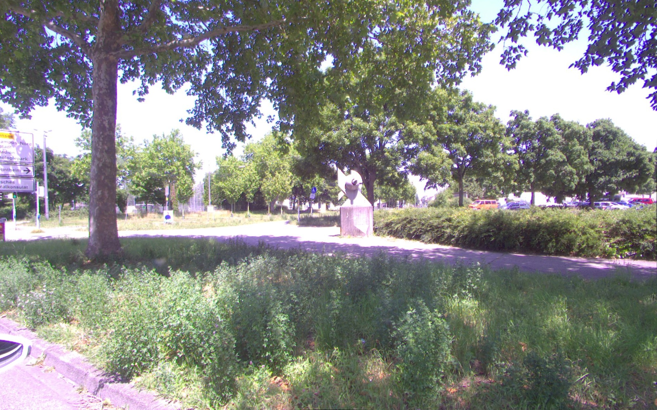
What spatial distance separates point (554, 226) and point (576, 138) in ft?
89.0

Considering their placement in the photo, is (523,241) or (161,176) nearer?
(523,241)

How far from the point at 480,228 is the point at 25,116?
1394cm

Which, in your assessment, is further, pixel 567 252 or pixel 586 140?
pixel 586 140

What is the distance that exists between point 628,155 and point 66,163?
241 ft

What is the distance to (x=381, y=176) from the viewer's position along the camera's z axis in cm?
2548

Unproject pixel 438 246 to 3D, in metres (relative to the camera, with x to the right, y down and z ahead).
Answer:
(4.00, 1.23, 12.25)

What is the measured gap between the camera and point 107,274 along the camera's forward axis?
642cm

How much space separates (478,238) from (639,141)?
33.6 metres

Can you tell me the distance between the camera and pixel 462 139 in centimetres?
2830

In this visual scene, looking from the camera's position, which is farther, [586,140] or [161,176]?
[161,176]

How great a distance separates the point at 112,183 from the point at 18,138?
10.8 meters

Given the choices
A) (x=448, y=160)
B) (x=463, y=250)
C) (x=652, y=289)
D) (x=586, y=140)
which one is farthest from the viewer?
(x=586, y=140)

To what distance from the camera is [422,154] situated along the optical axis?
21.3 m

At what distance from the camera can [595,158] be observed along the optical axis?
3250 cm

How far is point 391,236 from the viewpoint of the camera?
50.4 feet

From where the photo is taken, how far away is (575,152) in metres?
28.8

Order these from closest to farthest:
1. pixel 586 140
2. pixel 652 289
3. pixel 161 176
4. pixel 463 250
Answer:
pixel 652 289, pixel 463 250, pixel 586 140, pixel 161 176

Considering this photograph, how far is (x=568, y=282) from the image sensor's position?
5609 millimetres

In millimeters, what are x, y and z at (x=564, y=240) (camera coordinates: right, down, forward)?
(6507, 779, 9295)

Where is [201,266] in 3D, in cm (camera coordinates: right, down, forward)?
(-293, 122, 772)

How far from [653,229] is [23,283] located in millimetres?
12897

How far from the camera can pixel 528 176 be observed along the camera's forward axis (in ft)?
108
